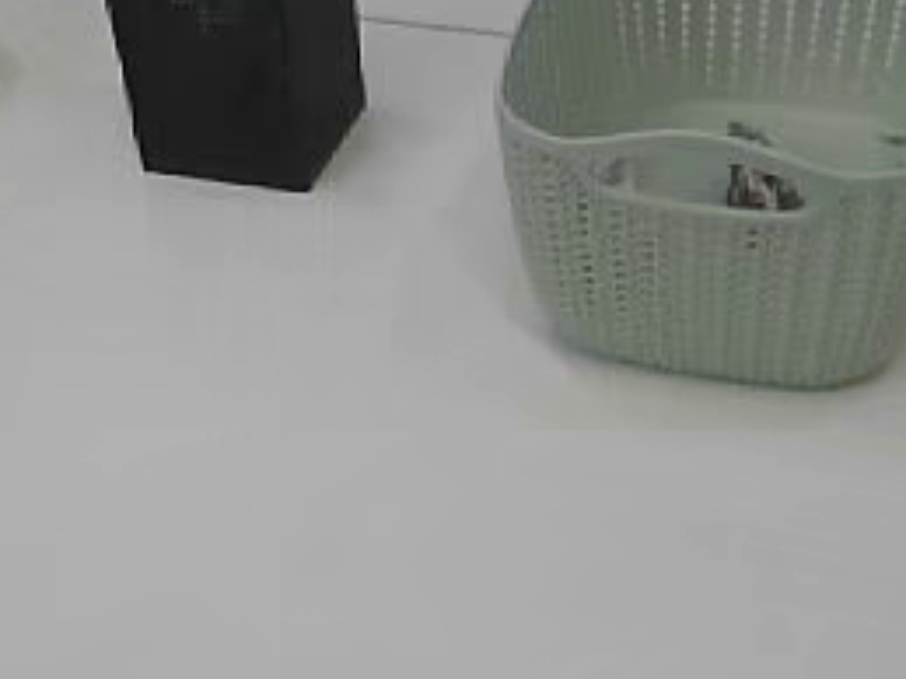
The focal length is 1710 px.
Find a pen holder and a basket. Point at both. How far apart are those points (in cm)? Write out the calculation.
Pen holder: at (236, 12), depth ≈ 62.6 cm
Basket: at (708, 47), depth ≈ 69.4 cm
Offset in the image plane ≈ 18.0 cm
Depth offset = 69.4 - 62.6 = 6.8 cm
Distance = sqrt(offset in the image plane^2 + depth offset^2) = sqrt(18.0^2 + 6.8^2) = 19.2 cm
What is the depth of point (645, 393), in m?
0.577
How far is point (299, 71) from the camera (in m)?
0.644
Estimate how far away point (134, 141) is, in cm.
70.5
